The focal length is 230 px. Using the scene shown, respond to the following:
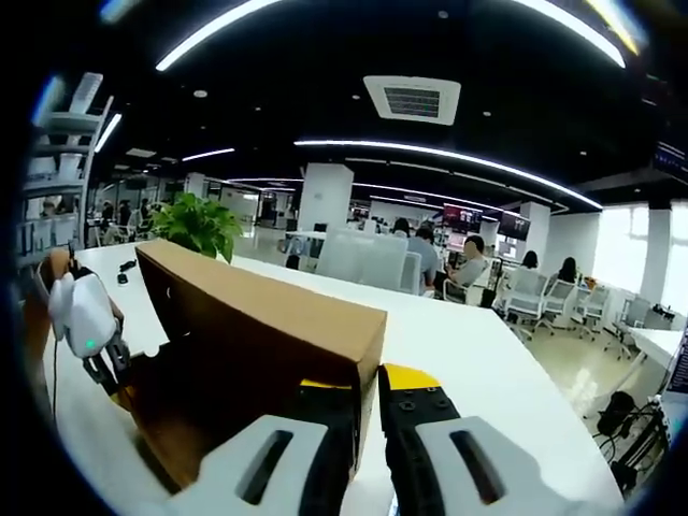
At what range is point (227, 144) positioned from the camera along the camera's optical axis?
12.502 feet

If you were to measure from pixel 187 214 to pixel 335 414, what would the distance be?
774 millimetres

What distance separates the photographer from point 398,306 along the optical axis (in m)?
0.82

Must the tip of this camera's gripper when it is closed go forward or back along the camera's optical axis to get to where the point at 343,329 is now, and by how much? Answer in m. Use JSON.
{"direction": "back", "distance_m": 0.036}

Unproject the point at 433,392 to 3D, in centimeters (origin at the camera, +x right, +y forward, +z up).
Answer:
(2.9, 7.7, -5.2)

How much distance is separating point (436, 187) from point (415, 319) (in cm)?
484.5

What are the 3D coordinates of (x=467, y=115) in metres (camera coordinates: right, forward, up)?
(1.333, 2.162, 1.840)

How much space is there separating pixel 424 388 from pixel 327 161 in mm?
5489

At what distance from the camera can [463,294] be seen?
2376 mm

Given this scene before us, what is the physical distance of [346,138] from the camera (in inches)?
139.01

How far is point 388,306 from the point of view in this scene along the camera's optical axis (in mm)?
811

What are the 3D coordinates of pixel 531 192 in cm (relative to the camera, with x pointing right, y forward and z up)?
(402.1, 402.7, 164.8)

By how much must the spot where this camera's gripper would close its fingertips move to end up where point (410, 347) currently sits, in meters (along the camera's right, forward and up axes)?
(0.114, 0.406, -0.157)

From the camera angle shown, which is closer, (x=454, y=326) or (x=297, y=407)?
(x=297, y=407)

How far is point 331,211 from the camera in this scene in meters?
4.99

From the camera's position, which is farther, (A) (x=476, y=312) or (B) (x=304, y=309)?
(A) (x=476, y=312)

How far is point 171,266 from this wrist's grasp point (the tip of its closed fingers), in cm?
16.4

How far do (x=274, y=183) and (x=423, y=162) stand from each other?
11.152 ft

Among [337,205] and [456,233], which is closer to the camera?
[456,233]

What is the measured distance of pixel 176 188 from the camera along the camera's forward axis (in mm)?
4214

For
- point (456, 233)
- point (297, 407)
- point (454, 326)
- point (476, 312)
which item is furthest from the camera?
point (456, 233)

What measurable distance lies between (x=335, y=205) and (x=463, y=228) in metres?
2.90

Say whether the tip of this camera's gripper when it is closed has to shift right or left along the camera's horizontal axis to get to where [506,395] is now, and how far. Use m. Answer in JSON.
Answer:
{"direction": "right", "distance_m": 0.295}

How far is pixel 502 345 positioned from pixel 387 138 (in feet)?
11.73

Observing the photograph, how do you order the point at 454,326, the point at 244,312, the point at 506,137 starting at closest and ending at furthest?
the point at 244,312 → the point at 454,326 → the point at 506,137

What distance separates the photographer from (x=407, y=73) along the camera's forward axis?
63.89 inches

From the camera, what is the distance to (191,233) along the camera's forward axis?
1.882 ft
